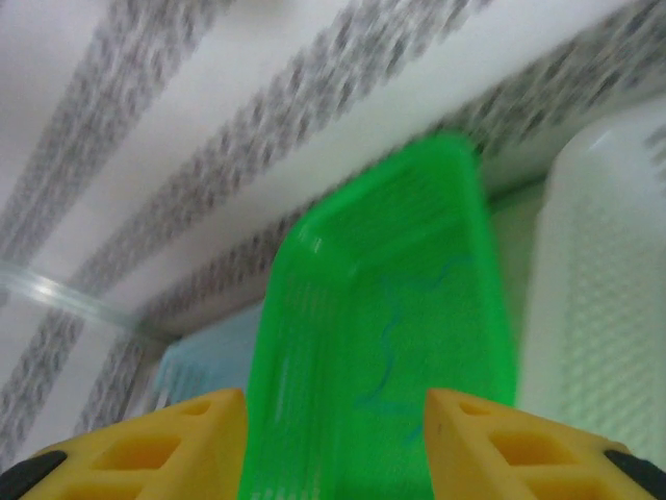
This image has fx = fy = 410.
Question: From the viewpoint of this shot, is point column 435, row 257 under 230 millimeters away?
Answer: nope

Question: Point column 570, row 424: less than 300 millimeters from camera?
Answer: yep

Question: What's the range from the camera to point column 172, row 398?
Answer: approx. 629 millimeters

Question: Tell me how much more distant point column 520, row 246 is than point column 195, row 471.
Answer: approx. 326 millimeters

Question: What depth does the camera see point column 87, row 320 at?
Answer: approx. 811 millimeters

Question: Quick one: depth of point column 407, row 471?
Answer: approx. 346 millimeters

